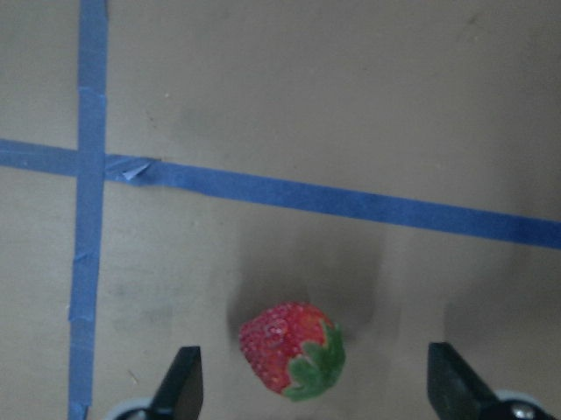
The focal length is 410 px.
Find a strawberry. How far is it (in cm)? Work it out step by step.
Pixel: (291, 345)
Opposite edges: (270, 308), (323, 392)
Span in pixels = √((323 - 270)² + (392 - 308)²) = 99 px
True span ≈ 3.3 cm
Distance from the camera = focal length × true span / span in pixels = 410 × 3.3 / 99 = 13.7 cm
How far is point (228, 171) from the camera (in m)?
0.145
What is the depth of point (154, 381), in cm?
16.6
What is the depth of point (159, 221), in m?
0.151
